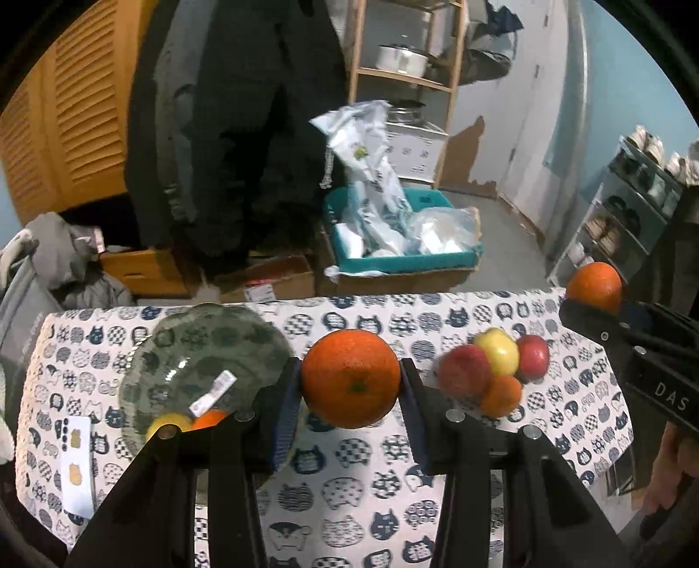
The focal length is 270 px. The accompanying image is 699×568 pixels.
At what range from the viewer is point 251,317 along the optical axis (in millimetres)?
343

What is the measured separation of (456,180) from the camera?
1616 mm

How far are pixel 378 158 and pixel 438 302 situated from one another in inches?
14.67

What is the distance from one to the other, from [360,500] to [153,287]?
0.877 metres

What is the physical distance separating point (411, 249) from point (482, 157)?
1.442 metres

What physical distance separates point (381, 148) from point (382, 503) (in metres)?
0.658

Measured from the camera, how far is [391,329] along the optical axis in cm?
38.3

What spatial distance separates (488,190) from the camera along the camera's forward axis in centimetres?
167.2

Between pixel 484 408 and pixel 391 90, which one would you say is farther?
pixel 391 90

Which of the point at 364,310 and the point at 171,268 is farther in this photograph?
the point at 171,268

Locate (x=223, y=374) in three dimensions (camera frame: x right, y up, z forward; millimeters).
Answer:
(-162, -103, 313)

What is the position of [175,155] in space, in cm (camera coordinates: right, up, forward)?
(-33.4, 27.0, 39.0)

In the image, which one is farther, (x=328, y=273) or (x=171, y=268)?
(x=171, y=268)

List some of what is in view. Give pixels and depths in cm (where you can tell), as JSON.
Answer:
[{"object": "green glass plate", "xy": [192, 350]}, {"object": "small orange", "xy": [209, 418], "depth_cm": 22.6}, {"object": "yellow fruit", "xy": [172, 418], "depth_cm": 22.7}, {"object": "white card", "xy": [76, 463]}, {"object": "yellow apple", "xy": [498, 352], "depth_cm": 32.2}, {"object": "shoe rack", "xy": [628, 209]}]

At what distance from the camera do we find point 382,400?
0.099m

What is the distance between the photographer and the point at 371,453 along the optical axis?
25.8cm

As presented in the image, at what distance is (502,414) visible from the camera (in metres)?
0.288

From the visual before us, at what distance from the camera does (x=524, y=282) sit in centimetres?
110.7
